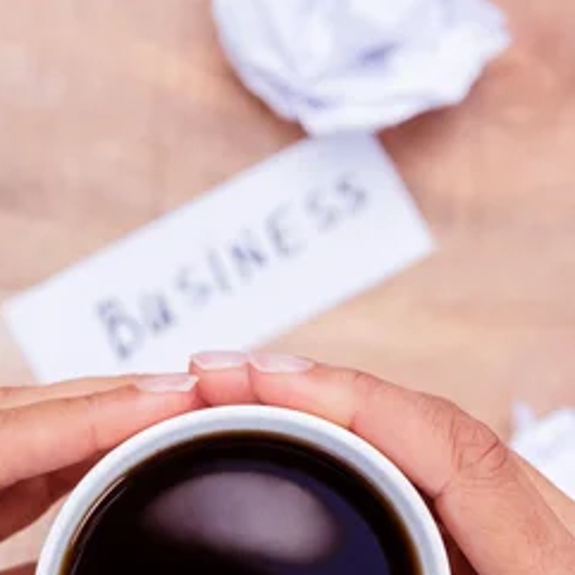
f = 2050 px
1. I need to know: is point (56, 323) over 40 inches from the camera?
no
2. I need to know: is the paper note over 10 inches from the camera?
yes
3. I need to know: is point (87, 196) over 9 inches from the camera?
yes
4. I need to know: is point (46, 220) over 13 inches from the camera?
yes
